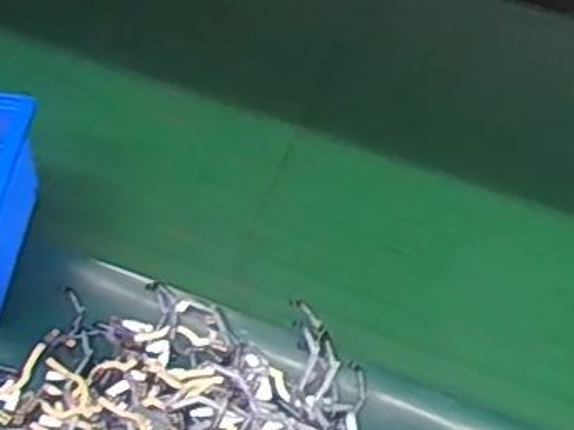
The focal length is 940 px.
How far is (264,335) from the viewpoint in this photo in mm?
481

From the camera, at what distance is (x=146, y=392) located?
461 millimetres

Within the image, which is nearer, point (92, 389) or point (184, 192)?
point (92, 389)

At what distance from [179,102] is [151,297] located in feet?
0.436

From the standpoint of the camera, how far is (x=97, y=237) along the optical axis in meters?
0.509

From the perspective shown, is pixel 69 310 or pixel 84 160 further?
pixel 84 160

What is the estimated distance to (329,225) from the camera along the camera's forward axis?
0.541m

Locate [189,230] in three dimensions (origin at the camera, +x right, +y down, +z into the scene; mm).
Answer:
(-55, 9, 526)

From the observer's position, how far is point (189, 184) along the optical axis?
0.539 metres

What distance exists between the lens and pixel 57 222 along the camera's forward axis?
1.685ft

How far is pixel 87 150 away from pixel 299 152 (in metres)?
0.123

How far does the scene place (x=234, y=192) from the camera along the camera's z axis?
539mm

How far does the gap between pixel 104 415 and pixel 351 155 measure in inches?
8.12

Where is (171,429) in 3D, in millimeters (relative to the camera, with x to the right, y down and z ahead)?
(-56, 103, 453)

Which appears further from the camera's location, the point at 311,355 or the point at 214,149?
the point at 214,149

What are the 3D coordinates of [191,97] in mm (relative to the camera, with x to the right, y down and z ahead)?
(-58, -71, 563)

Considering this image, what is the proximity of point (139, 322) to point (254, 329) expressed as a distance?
0.192 ft

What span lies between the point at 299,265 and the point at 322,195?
4.5 centimetres

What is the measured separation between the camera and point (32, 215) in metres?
0.513

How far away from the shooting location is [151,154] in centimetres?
54.3

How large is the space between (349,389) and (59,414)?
0.464ft
